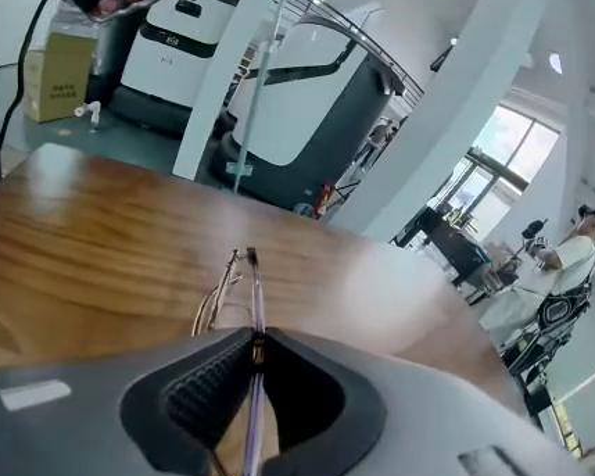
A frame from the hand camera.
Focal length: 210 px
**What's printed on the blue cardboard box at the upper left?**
The cardboard box at the upper left is tan/yellow-brown, not blue, and its dark printing is too blurry to read.

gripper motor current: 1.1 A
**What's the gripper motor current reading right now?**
The gripper motor current reads 1.1 A.

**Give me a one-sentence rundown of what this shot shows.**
A tilted wrist-level view of a gripper holding a thin cable-like strand over a shiny wood surface, with large white-and-black machines behind it and someone off to the right.

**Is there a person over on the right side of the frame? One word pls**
Yes

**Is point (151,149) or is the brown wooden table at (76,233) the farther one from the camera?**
point (151,149)

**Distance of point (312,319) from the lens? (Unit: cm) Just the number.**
19.8

